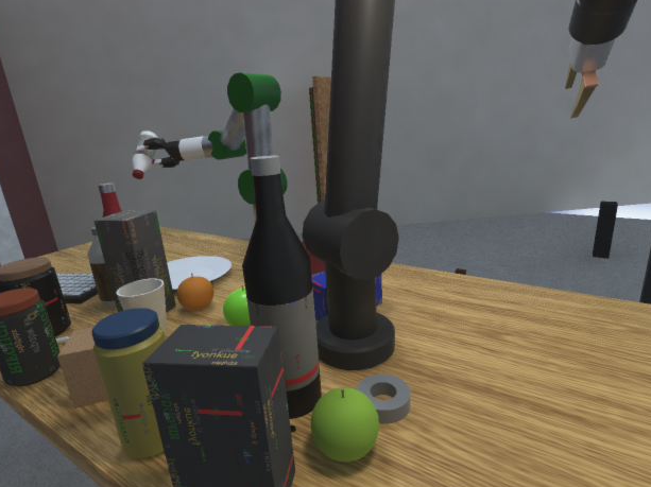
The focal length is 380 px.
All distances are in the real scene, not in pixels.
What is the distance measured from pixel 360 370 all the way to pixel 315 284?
169mm

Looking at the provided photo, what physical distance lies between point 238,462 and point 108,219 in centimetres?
50.9

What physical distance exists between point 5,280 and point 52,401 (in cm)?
24.1

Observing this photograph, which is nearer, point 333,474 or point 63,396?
point 333,474

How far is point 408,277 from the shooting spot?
2.697 feet

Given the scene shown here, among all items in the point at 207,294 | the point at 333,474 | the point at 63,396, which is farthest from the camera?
the point at 207,294

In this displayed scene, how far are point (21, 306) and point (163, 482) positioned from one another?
32.7 centimetres

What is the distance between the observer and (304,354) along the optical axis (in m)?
0.437

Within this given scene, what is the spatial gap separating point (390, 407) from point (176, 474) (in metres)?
0.226

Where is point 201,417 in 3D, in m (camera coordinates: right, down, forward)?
(-0.098, 0.138, 0.304)

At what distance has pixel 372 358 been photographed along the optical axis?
1.725 feet

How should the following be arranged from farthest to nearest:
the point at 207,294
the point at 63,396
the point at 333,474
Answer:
the point at 207,294 → the point at 63,396 → the point at 333,474

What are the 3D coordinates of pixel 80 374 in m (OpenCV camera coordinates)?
(-0.309, 0.165, 0.489)

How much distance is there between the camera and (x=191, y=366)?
290mm

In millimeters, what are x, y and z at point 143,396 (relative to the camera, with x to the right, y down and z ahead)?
(-183, 155, 390)

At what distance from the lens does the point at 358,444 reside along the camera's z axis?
365 millimetres

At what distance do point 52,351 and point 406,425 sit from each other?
51.3cm

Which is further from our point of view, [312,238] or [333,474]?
[312,238]

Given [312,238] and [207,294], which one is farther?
[207,294]

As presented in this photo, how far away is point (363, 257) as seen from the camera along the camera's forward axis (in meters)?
0.489

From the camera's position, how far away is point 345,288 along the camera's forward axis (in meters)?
0.519

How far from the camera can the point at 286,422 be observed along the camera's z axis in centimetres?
35.4

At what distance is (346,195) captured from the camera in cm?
48.4
